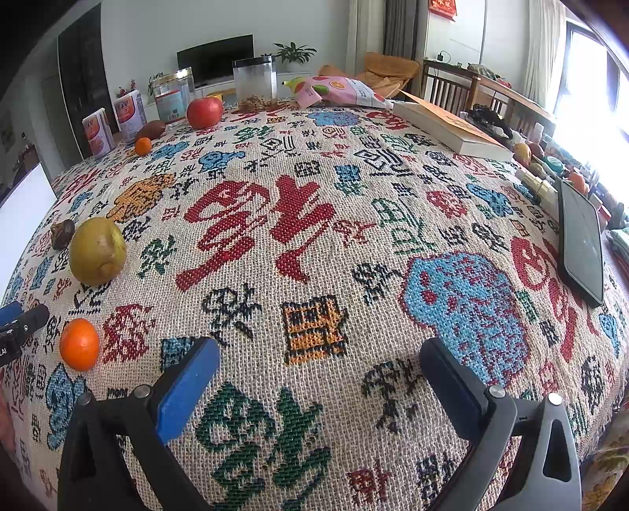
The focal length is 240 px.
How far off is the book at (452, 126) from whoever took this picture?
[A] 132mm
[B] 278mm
B
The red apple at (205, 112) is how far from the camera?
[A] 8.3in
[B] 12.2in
B
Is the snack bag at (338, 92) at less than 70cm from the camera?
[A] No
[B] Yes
B
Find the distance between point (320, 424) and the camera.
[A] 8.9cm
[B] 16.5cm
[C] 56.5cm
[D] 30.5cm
A
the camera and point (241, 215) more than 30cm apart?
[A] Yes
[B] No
B
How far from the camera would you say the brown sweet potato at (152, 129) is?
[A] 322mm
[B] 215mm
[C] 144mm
A
